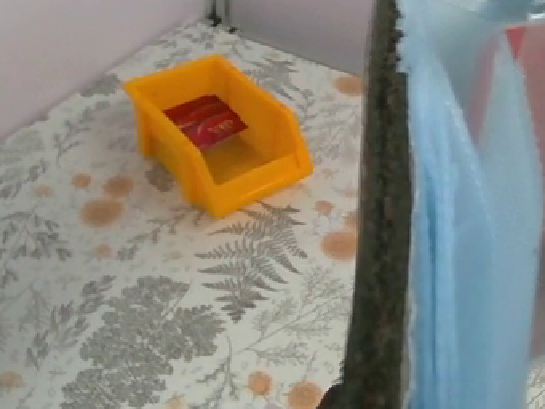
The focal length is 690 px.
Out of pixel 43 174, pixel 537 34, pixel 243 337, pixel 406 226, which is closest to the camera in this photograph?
pixel 406 226

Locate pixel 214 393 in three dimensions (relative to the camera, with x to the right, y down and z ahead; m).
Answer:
(-0.043, 0.150, 0.569)

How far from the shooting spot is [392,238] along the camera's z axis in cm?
6.4

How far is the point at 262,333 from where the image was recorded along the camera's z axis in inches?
24.08

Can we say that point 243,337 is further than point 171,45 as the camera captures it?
No

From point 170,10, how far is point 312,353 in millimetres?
568

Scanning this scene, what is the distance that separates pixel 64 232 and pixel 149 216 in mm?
78

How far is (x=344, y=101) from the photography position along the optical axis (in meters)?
0.878

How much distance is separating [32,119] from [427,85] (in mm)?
810

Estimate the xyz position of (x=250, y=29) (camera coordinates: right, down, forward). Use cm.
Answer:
(-3.0, -26.5, 105.7)

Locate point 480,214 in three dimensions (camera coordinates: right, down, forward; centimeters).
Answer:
(2.1, 0.1, 6.8)

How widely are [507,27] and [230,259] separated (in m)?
0.599

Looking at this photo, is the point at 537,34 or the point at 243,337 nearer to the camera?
the point at 537,34

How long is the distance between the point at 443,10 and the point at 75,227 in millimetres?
653

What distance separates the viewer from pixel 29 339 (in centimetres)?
60.6

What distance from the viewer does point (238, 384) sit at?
1.887 ft

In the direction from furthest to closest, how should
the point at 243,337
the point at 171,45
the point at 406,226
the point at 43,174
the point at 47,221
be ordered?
1. the point at 171,45
2. the point at 43,174
3. the point at 47,221
4. the point at 243,337
5. the point at 406,226

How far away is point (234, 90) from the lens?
78.1 centimetres

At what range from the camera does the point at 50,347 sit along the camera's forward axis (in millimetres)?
601

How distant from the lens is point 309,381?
0.578 meters

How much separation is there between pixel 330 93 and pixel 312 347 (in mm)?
393

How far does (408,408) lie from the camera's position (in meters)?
0.059

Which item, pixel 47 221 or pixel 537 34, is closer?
pixel 537 34
